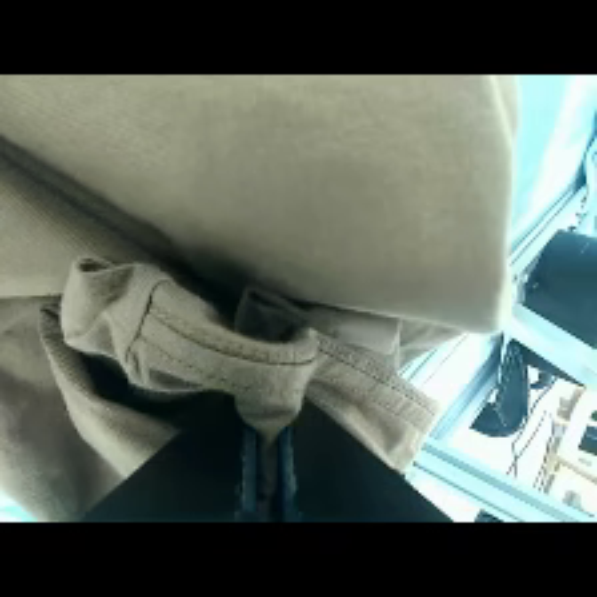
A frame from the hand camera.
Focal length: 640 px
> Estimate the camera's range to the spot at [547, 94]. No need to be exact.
523 mm
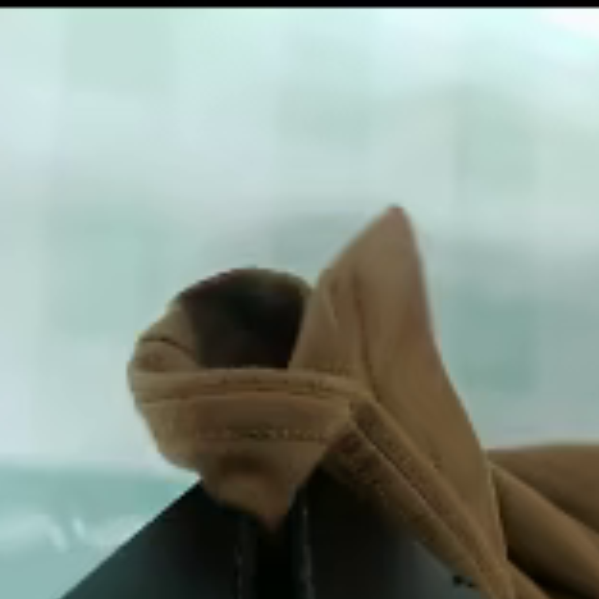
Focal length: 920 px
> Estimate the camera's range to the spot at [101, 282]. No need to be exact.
302 mm
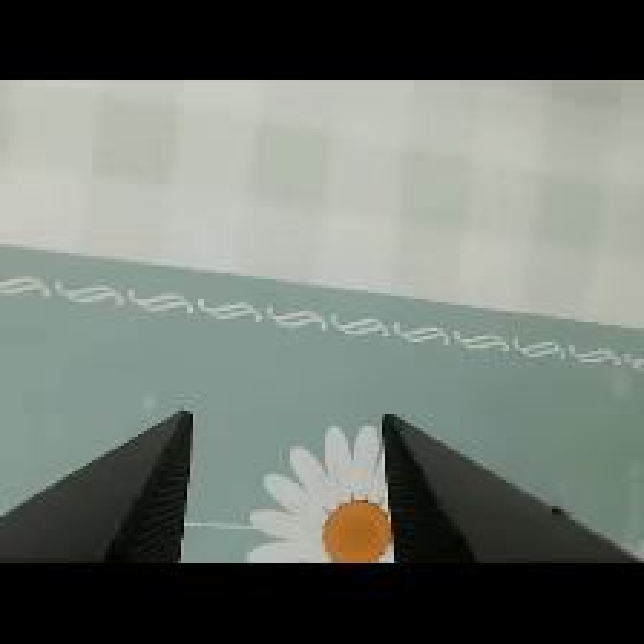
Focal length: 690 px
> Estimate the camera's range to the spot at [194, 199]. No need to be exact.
348 mm
